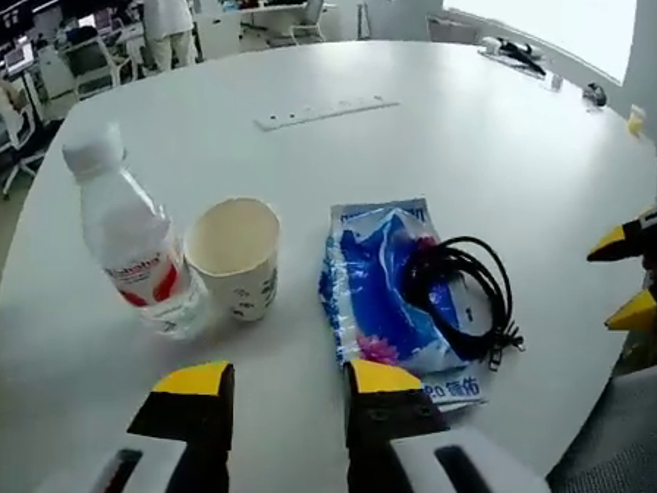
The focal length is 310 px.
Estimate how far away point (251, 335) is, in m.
0.239
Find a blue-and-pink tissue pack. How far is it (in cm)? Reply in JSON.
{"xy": [373, 238], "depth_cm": 25.8}
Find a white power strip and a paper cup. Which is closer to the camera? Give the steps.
White power strip: pixel (269, 121), depth ≈ 51.1 cm
Paper cup: pixel (232, 241), depth ≈ 23.8 cm
Depths: 23.8 < 51.1
Closer: paper cup
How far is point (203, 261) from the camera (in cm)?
21.6
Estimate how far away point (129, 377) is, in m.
0.209
